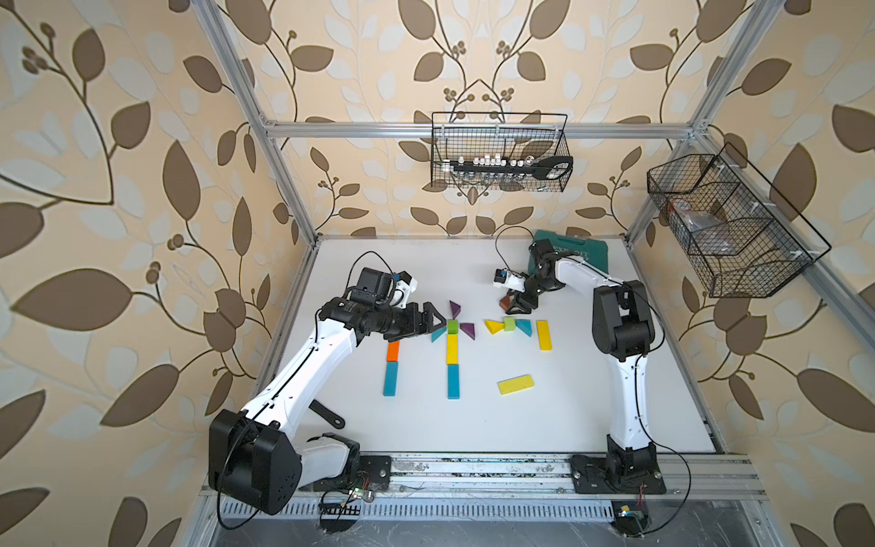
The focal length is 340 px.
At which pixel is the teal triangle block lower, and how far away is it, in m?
(526, 326), 0.975 m
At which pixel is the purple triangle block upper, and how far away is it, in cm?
(468, 328), 98.1 cm
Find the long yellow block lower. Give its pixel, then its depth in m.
(517, 384), 0.886 m
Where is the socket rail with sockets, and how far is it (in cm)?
(495, 167), 83.5 cm
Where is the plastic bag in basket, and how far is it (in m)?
(705, 233), 0.712 m
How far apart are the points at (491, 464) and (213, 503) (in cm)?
61.0
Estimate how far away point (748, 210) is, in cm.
73.7
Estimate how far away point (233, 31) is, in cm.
77.7
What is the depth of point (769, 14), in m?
0.717
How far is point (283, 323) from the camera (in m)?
1.064
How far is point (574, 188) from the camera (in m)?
1.078
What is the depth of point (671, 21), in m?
0.757
